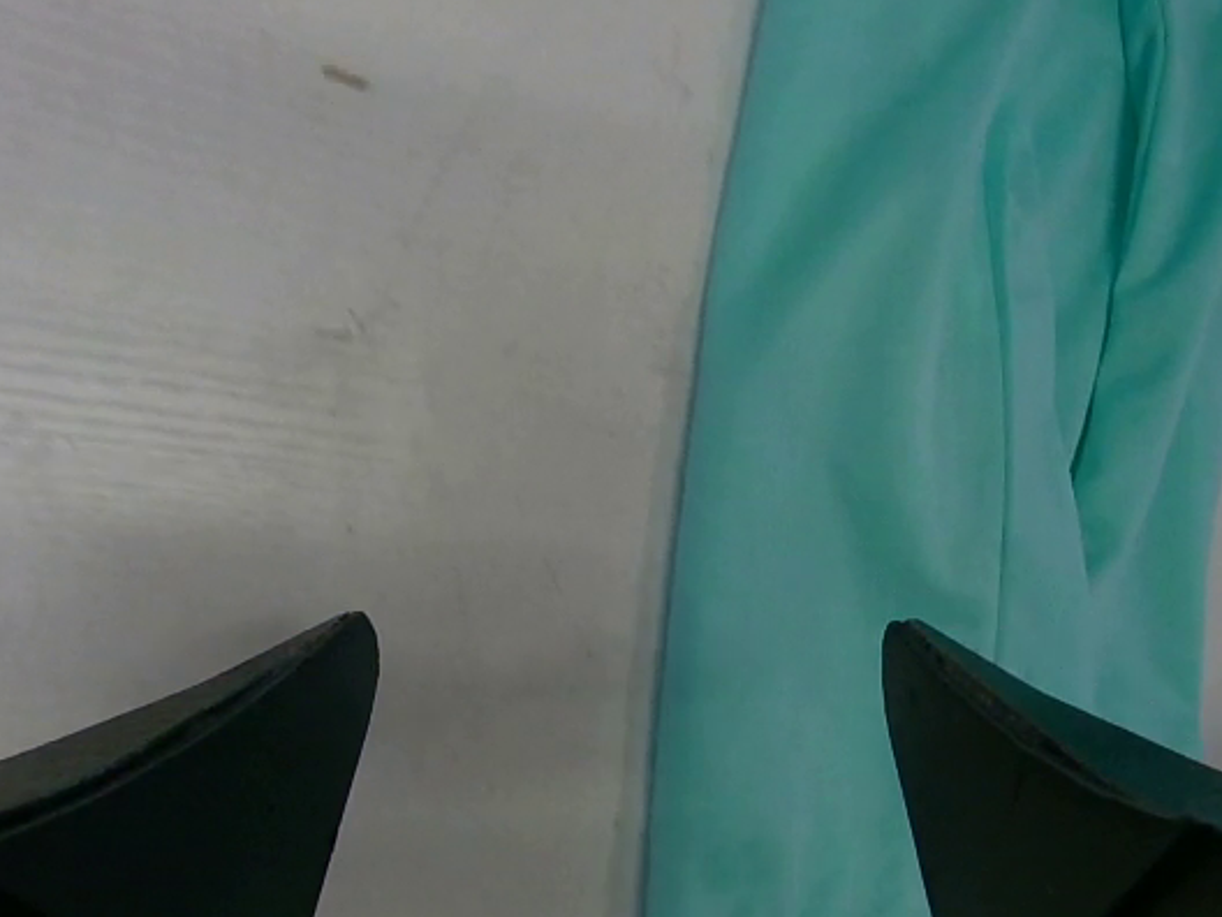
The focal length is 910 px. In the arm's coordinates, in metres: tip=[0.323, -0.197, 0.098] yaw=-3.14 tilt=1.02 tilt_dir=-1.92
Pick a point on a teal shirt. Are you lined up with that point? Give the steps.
Teal shirt: at (982, 251)
Where the gripper would land if lowered vertically: (480, 611)
Error right in the image: about 0.149 m
Error up in the image: about 0.109 m
Image right, in the arm's axes = (cos(yaw), sin(yaw)) = (cos(-3.14), sin(-3.14)) = (-1.000, -0.002)
Image up, in the arm's axes = (-sin(yaw), cos(yaw)) = (0.002, -1.000)
Move = error right * image right + error up * image up = 0.149 * (-1.000, -0.002) + 0.109 * (0.002, -1.000) = (-0.149, -0.109) m
Goal = tip + move = (0.323, -0.197) + (-0.149, -0.109) = (0.174, -0.306) m
Distance to move = sqrt((-0.149)^2 + (-0.109)^2) = 0.185 m
Lined up (within 0.02 m)? 0.185 >= 0.02, so no
